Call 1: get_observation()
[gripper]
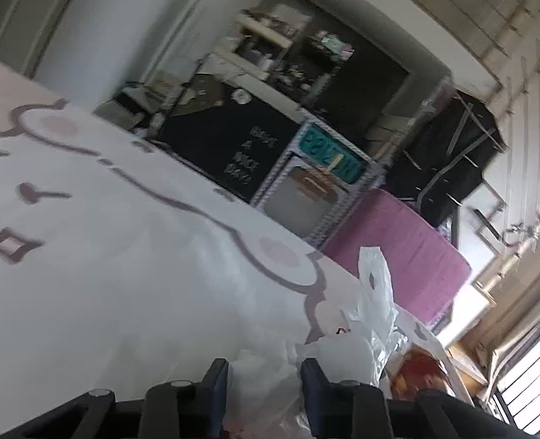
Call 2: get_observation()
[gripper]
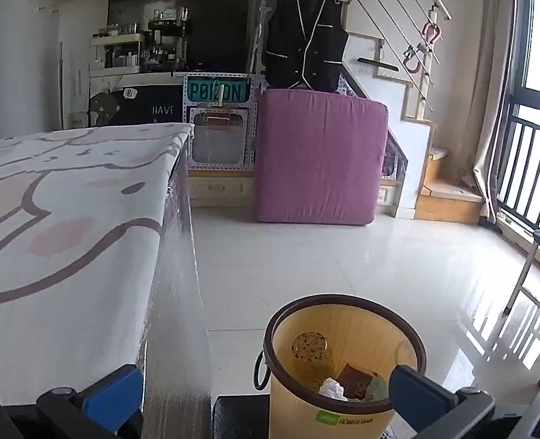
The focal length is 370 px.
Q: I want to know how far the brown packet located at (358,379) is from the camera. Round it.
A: about 58 cm
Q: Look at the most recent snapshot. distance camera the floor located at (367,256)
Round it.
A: about 190 cm
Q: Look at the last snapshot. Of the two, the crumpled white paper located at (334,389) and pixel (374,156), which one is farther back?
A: pixel (374,156)
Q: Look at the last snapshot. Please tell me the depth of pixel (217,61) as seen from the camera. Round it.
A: about 235 cm
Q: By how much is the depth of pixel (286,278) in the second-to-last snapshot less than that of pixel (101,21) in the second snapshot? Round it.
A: 182 cm
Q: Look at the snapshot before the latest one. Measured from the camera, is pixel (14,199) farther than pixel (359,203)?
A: no
